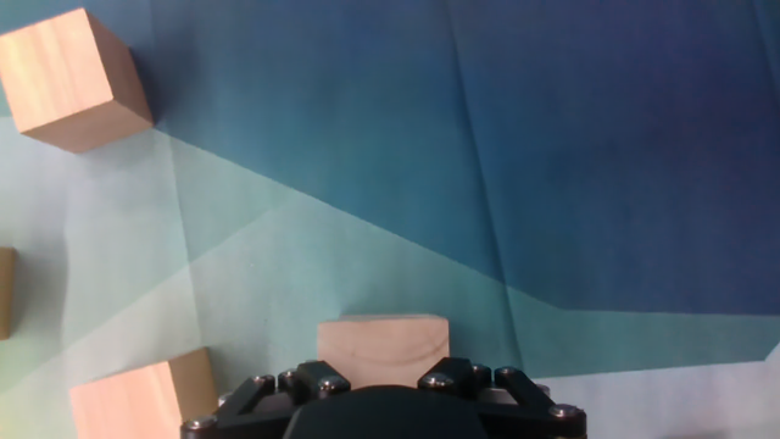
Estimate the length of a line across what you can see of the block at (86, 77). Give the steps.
Actual size ≈ 8.1 cm
Endpoints: (8, 104), (133, 62)
Apparent size = √((133 − 8)² + (104 − 62)²) = 132 px
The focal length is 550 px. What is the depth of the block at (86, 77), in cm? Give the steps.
Distance from the camera = focal length × actual size / apparent size = 550 × 8.1 / 132 = 33.8 cm
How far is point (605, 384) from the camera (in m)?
0.37
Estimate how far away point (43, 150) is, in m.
0.38
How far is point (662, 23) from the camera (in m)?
0.40
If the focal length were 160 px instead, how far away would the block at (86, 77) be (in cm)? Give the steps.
Distance from the camera = focal length × actual size / apparent size = 160 × 8.1 / 132 = 9.8 cm
